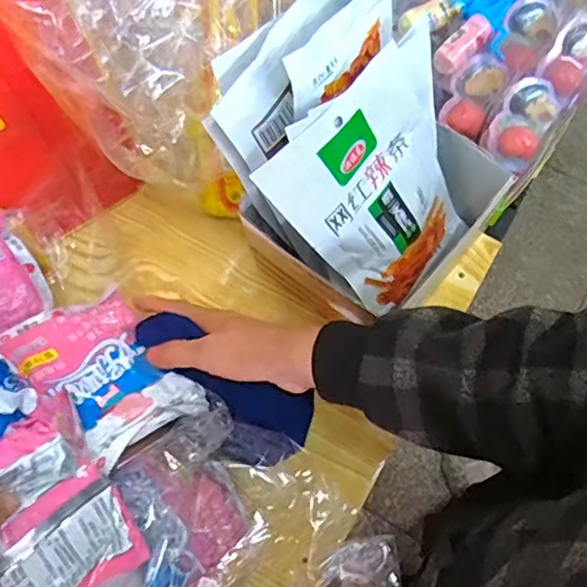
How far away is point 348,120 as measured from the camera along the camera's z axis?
428mm

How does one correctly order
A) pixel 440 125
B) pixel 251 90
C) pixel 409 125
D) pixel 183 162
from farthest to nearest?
1. pixel 183 162
2. pixel 440 125
3. pixel 409 125
4. pixel 251 90

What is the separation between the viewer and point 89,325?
1.665ft

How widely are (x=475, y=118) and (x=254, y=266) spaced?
0.251 metres

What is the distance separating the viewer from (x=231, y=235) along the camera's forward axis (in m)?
0.621

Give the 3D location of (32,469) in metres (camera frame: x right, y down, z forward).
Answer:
(-0.149, 0.101, 0.359)

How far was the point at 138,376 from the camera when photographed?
49.2cm

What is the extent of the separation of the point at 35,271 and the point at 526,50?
48.5 cm

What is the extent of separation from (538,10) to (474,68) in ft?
0.297

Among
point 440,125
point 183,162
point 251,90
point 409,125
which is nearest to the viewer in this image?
point 251,90

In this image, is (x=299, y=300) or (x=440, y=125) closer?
(x=440, y=125)

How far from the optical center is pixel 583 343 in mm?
354

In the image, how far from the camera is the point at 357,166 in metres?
0.455

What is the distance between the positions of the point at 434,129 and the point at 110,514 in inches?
15.24

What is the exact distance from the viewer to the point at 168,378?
19.23 inches

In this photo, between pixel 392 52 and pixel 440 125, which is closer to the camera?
pixel 392 52

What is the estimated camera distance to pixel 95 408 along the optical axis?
0.480 meters

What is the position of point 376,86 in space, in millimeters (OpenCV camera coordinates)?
(60, -149, 432)

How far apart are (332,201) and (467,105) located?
0.546 ft

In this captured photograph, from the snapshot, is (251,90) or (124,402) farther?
(124,402)

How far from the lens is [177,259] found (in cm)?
62.4

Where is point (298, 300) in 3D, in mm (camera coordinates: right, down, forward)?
(6, 7, 607)

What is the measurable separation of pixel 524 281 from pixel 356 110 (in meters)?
1.221
